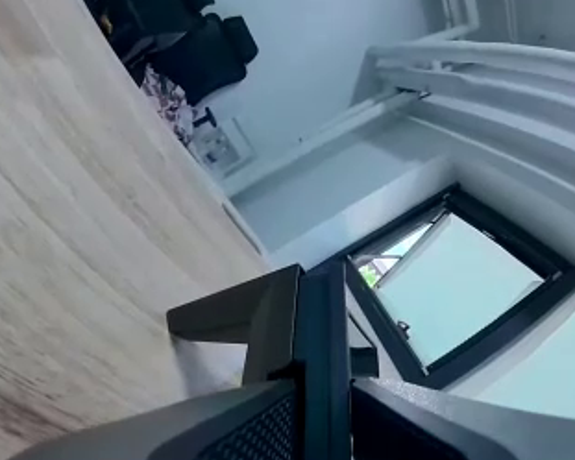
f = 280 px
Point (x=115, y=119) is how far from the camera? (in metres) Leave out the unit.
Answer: 0.251
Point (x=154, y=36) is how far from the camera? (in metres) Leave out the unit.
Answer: 1.468
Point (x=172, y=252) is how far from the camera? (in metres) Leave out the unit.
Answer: 0.227
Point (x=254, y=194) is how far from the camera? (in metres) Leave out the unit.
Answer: 2.304
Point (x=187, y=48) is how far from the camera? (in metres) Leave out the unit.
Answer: 1.718
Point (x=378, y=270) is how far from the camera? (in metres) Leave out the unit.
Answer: 1.803
